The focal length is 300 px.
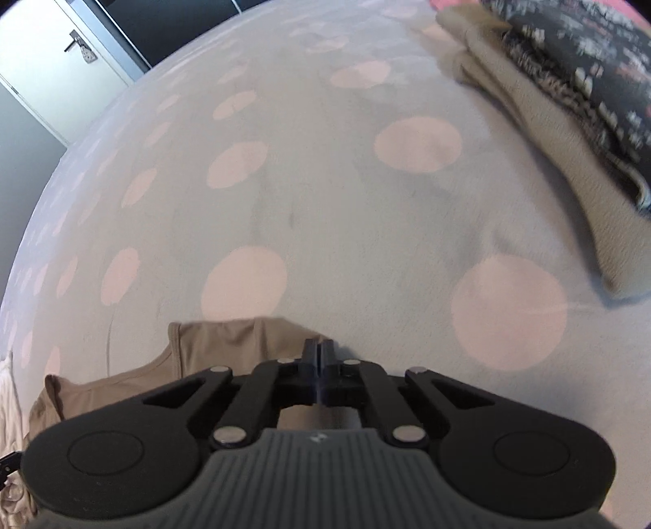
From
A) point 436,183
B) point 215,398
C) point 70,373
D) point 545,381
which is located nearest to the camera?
point 215,398

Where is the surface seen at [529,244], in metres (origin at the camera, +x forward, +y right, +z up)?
(0.157, 0.130, 0.019)

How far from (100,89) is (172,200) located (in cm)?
228.4

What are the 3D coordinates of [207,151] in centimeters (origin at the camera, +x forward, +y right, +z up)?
(33.4, -13.8, 15.0)

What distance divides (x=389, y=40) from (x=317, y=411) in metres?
0.451

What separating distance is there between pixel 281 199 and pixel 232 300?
92 mm

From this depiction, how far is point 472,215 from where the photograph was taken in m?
0.181

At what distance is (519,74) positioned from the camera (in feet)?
0.498

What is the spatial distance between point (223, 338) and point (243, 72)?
1.529 ft

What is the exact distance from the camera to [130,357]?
0.231 meters

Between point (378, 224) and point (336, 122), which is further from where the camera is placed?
point (336, 122)

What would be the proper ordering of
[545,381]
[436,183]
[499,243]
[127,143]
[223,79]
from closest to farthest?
1. [545,381]
2. [499,243]
3. [436,183]
4. [223,79]
5. [127,143]

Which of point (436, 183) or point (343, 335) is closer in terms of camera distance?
point (343, 335)

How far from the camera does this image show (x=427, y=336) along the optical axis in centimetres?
16.0

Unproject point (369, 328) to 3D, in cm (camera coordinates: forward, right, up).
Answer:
(17.4, 2.8, -3.1)

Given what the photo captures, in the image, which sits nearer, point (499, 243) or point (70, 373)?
point (499, 243)

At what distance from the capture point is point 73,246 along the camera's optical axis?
1.284ft

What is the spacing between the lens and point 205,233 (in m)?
0.263

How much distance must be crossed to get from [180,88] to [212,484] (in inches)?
28.94

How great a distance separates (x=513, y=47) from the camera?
14.5cm

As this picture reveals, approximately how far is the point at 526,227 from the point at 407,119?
14.4 centimetres

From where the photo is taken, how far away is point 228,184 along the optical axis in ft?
0.932

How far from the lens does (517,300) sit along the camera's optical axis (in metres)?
0.148
